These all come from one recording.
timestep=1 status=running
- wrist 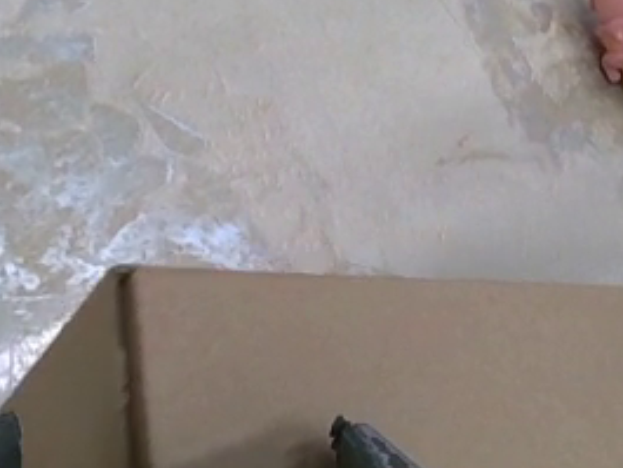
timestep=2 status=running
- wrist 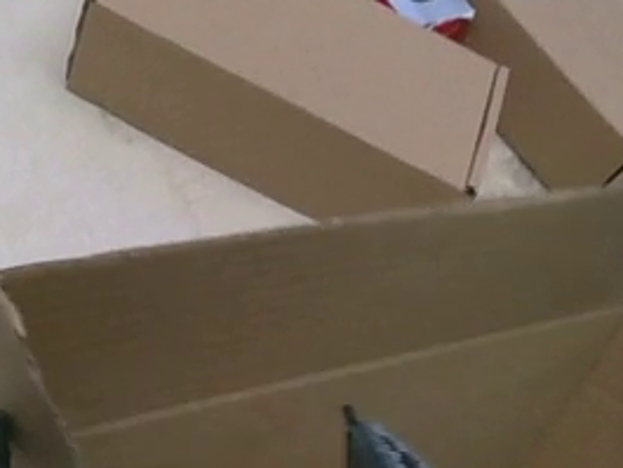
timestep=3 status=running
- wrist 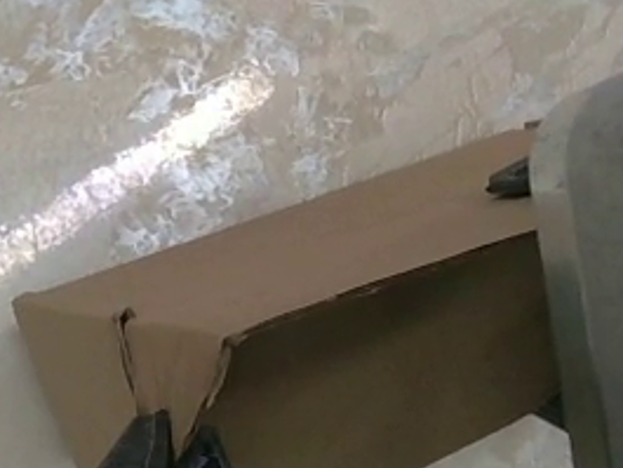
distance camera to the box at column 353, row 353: 18 cm.
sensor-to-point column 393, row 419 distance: 18 cm.
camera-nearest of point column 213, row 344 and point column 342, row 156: Point column 213, row 344.
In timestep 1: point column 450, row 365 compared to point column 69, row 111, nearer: Point column 450, row 365.
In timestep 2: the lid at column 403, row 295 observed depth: 18 cm.
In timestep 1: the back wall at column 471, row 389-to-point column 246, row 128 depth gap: 11 cm.
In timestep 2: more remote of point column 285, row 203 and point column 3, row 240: Point column 285, row 203.
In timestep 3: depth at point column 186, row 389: 14 cm.
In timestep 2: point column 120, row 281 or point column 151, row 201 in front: Point column 120, row 281.
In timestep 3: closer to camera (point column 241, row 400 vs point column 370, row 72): Point column 241, row 400.
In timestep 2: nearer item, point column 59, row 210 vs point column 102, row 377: Point column 102, row 377.
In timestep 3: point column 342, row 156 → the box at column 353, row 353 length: 14 cm.
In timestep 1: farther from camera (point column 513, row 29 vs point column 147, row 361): Point column 513, row 29.
